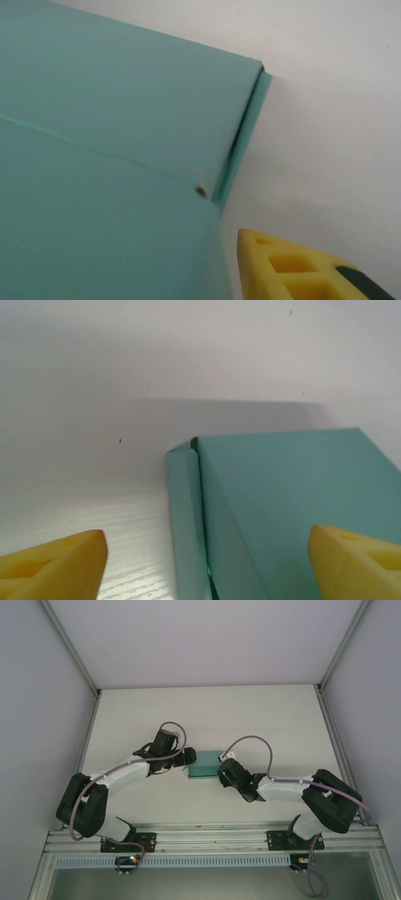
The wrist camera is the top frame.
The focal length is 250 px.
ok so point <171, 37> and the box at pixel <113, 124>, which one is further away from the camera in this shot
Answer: point <171, 37>
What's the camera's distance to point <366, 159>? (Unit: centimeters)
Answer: 14 centimeters
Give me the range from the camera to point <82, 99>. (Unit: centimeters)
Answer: 14 centimeters
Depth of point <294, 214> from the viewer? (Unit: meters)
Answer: 0.13 meters
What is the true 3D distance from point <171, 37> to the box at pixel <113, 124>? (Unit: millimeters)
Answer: 83 millimeters
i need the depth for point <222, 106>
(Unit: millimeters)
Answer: 147 millimeters
